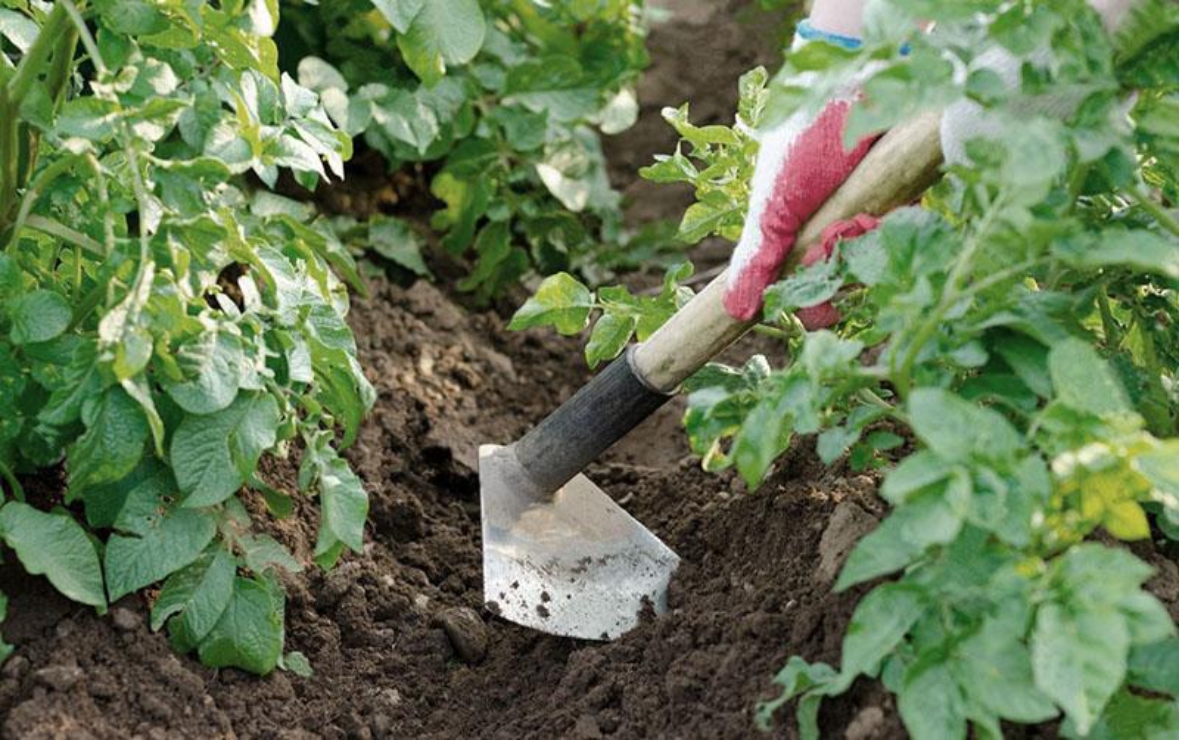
width (the wooden hoe handle at (712, 320)) (metres): 0.04
the garden hoe at (568, 512) span across (metres): 0.12
